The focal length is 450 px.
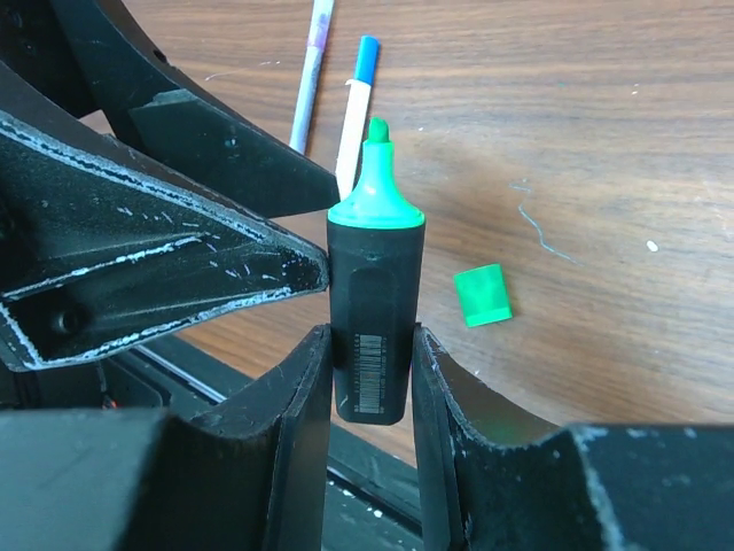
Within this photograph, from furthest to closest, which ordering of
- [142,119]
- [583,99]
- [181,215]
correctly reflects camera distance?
1. [583,99]
2. [142,119]
3. [181,215]

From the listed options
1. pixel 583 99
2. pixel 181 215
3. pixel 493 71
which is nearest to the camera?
pixel 181 215

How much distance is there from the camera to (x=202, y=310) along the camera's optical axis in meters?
0.127

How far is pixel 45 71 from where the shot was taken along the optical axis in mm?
140

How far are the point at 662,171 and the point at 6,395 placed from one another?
0.450 metres

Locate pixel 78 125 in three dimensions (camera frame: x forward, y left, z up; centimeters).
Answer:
(10.6, 7.1, 3.7)

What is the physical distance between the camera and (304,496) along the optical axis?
77 millimetres

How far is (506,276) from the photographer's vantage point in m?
0.253

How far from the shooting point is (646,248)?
219 mm

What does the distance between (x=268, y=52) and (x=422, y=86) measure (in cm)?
14.2

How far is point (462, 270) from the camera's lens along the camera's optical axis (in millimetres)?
265

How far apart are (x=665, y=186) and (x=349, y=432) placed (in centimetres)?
23.2

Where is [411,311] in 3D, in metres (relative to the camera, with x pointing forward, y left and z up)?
(0.132, -0.010, -0.008)

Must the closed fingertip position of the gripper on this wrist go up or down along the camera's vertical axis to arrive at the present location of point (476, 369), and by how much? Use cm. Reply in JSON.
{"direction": "down", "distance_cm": 3.2}

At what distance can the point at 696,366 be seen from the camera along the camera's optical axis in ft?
0.681

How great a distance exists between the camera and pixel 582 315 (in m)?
0.232

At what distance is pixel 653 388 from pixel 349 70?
0.874 feet

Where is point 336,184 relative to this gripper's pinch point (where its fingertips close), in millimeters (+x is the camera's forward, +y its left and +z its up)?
(29, 14, 57)

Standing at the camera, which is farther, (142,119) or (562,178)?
(562,178)

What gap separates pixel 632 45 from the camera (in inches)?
8.84

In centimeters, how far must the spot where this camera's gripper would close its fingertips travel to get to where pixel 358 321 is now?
2.1

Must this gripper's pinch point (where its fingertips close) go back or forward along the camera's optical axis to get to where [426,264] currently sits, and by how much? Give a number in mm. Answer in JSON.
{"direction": "forward", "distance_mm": 128}

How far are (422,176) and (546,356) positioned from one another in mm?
128

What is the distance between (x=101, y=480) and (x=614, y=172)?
0.250m

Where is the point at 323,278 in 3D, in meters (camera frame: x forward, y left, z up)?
(0.129, 0.015, 0.001)

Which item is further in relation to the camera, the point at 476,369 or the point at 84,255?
the point at 476,369

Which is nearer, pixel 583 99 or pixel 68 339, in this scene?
pixel 68 339
